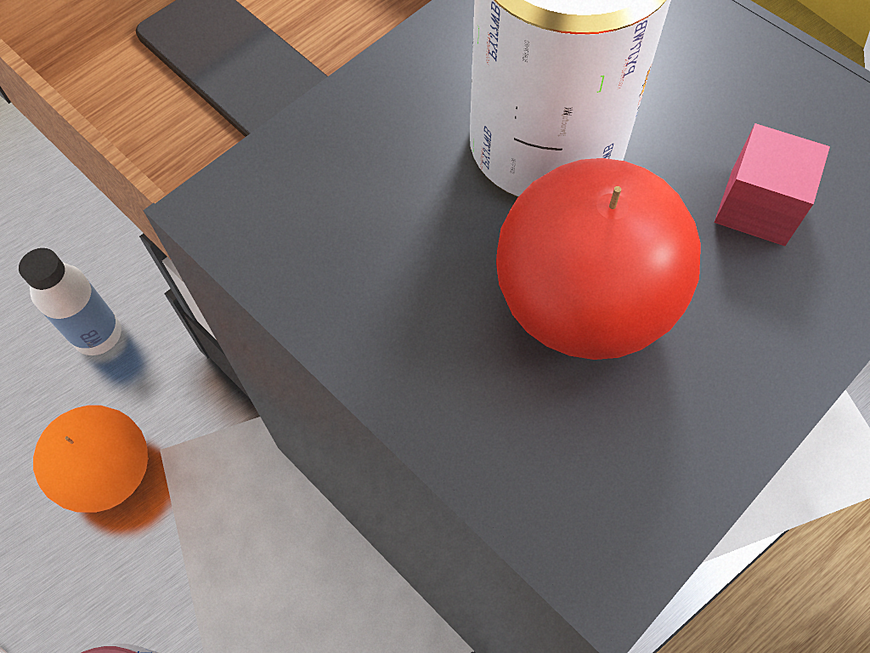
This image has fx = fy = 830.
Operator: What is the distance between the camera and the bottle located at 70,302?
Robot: approximately 66.3 cm
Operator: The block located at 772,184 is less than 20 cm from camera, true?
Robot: no
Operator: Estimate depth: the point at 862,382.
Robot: approximately 71.5 cm
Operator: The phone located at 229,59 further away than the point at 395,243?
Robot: yes
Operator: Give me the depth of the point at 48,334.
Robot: approximately 74.6 cm
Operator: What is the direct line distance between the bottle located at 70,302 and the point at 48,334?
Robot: approximately 10.5 cm
